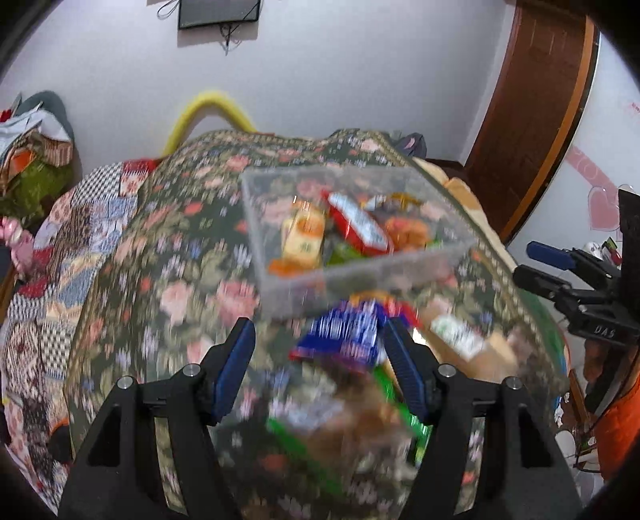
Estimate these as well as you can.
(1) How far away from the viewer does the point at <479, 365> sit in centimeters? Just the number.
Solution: 14.4
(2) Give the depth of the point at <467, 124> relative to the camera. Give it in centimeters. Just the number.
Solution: 166.5
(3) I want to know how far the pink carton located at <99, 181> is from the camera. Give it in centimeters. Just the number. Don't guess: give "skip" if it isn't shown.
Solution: skip
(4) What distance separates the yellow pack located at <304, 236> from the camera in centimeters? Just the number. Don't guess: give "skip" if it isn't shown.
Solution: 24.5
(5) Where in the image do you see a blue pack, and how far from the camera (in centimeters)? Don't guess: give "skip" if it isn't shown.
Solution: <344, 332>, 17.9 centimeters
